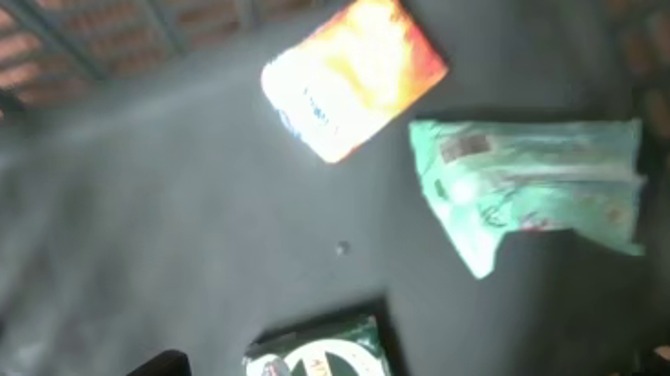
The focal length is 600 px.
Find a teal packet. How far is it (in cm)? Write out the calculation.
Location: (513, 176)
Edge pixels: (428, 199), (638, 199)
Span in the image = 638 - 428 = 210 px
Physical span: about 10.5 cm
Distance from the camera = focal length * physical span / span in the image = 600 * 10.5 / 210 = 30.0 cm
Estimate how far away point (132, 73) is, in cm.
27.3
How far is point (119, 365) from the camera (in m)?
0.275
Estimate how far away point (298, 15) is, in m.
0.287
